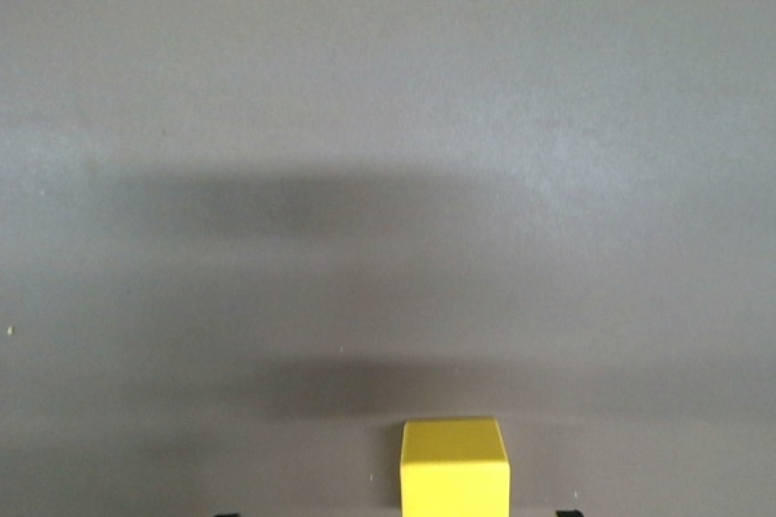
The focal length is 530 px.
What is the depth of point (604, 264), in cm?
26.0
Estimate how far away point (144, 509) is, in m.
0.297
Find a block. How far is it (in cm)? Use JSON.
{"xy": [457, 486], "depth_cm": 23.9}
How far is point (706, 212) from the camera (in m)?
0.253
